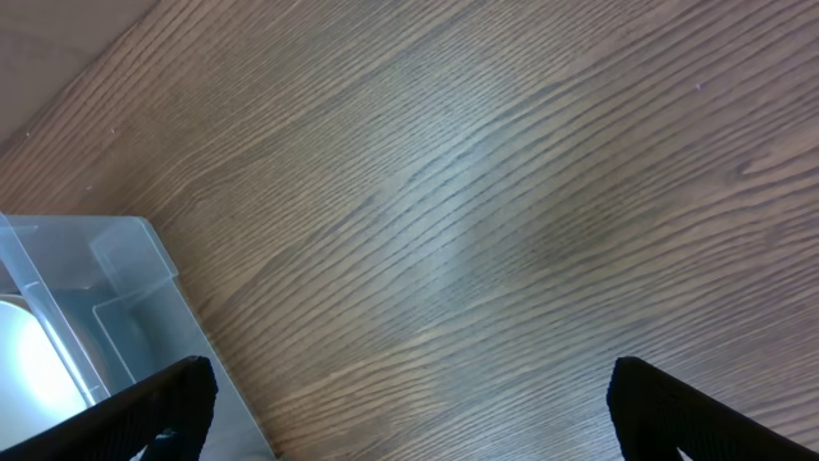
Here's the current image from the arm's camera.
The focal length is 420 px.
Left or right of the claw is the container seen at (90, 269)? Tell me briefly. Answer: Going by the photo, left.
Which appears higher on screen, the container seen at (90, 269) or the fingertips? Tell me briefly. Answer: In the 2D image, the container seen at (90, 269) appears higher than the fingertips.
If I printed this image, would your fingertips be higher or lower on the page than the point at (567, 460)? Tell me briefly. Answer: The fingertips are higher in the image.
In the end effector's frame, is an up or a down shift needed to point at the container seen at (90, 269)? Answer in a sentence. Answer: The gripper should go down.
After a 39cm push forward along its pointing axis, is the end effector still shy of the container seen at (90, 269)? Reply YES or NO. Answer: NO
